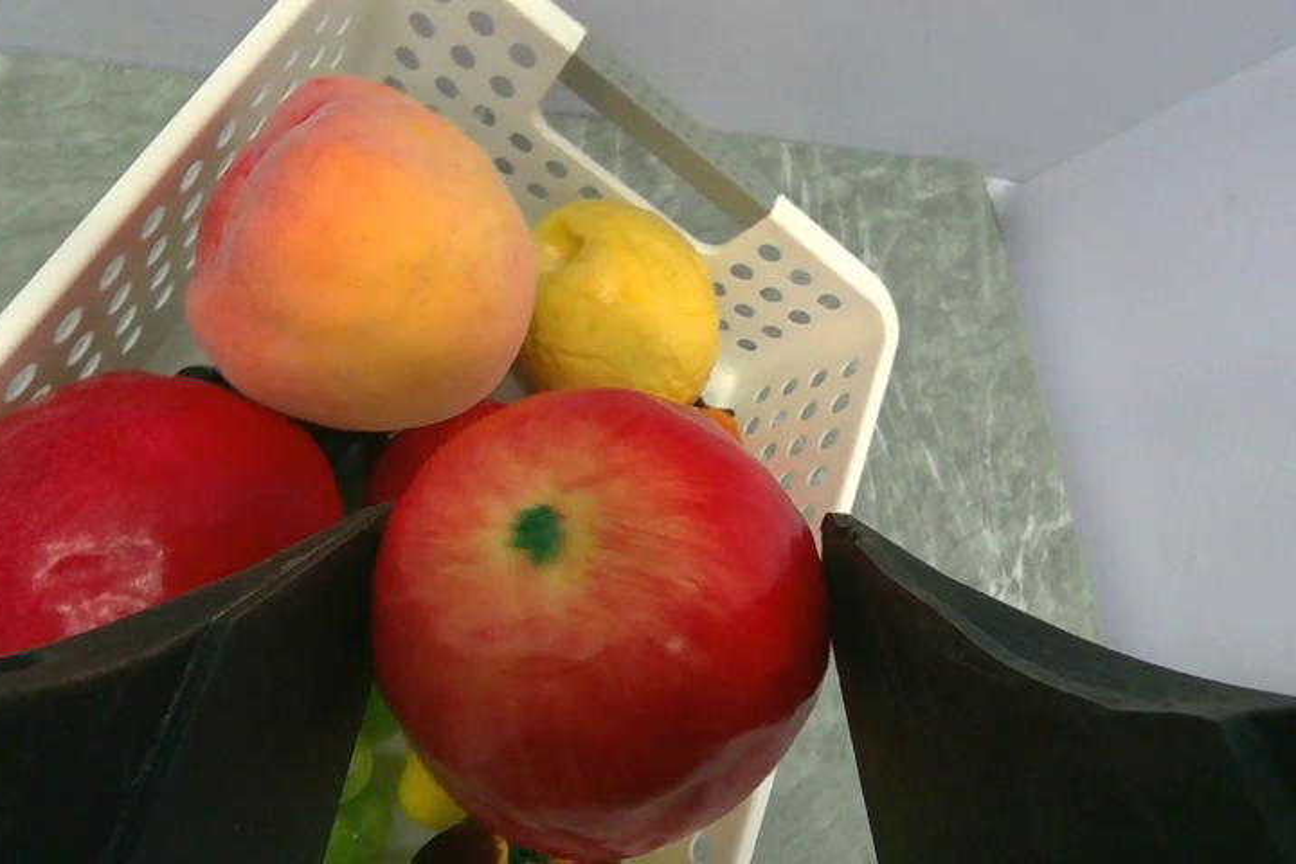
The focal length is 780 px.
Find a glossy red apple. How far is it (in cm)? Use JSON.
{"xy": [598, 630], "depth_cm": 9.9}
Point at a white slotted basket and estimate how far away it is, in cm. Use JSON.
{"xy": [830, 288], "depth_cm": 27.7}
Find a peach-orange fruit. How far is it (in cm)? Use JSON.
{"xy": [362, 252], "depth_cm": 14.5}
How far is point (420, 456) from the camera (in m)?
0.211
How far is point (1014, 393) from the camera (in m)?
0.449
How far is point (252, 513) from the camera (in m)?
0.147
